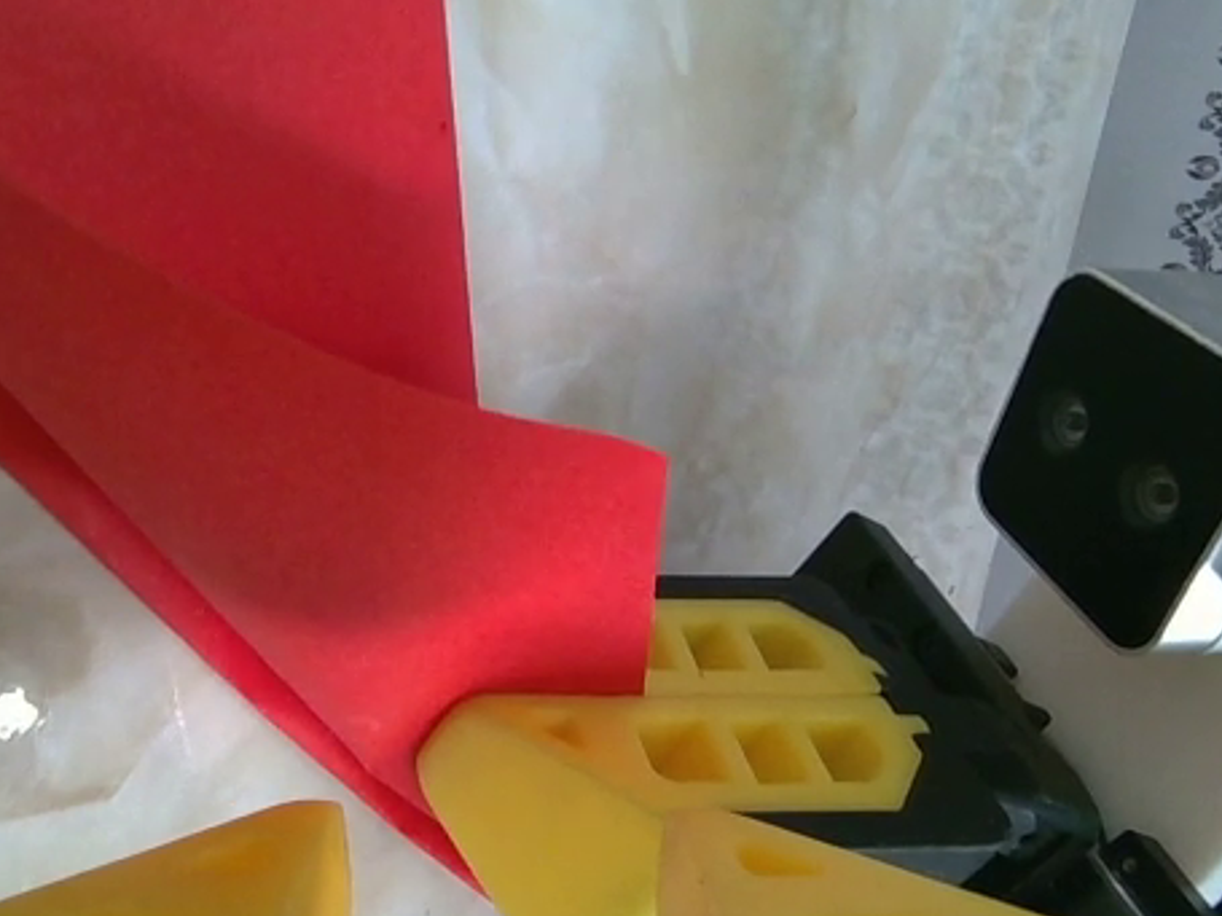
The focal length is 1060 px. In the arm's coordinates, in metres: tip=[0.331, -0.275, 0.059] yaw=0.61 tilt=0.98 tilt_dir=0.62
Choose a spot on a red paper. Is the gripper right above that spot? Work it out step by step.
Red paper: at (114, 159)
Where the gripper would land: (169, 684)
Gap right in the image ≈ 0.002 m
Gap up in the image ≈ 0.056 m
Image right, in the arm's axes = (cos(yaw), sin(yaw)) = (cos(0.61), sin(0.61)) = (0.820, 0.573)
Image up, in the arm's axes = (-sin(yaw), cos(yaw)) = (-0.573, 0.820)
Move = gap right × image right + gap up × image up = 0.002 × (0.820, 0.573) + 0.056 × (-0.573, 0.820) = (-0.030, 0.047) m
Target = tip + move = (0.331, -0.275) + (-0.030, 0.047) = (0.301, -0.228) m
Length of the move = √((-0.030)² + 0.047²) = 0.056 m
Lined up (within 0.02 m)? 0.056 ≥ 0.02, so no
